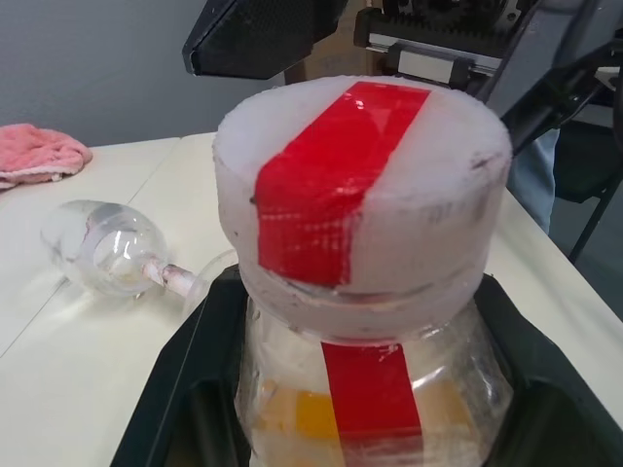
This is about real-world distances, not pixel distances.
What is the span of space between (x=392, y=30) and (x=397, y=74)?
0.047 ft

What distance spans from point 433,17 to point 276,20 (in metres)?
0.057

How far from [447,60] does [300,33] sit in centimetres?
5.1

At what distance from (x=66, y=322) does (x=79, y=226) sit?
7.2 cm

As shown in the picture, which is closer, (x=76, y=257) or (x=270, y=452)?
(x=270, y=452)

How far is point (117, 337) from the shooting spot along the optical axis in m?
0.264

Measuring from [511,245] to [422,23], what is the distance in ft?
0.743

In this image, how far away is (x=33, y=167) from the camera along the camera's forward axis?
1.795 ft

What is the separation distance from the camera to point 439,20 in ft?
0.402

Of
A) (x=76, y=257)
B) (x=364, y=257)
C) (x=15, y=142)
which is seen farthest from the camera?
(x=15, y=142)

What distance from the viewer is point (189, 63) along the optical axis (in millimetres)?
86

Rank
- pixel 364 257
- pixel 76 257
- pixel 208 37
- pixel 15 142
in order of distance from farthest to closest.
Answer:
pixel 15 142
pixel 76 257
pixel 208 37
pixel 364 257

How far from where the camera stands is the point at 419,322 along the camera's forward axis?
0.060 meters

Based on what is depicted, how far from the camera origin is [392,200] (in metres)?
0.057

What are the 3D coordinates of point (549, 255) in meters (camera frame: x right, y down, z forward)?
(0.177, 0.016, 0.291)

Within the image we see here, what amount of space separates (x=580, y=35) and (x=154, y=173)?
1.712 feet

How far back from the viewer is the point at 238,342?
0.210ft

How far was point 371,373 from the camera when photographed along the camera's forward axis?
6.0 centimetres

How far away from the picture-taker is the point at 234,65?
97mm

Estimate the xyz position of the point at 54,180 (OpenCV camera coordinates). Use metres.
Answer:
(-0.378, -0.078, 0.557)

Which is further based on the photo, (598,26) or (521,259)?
(521,259)

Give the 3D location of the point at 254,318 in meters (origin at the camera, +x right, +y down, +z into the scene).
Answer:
(-0.010, 0.015, 0.068)
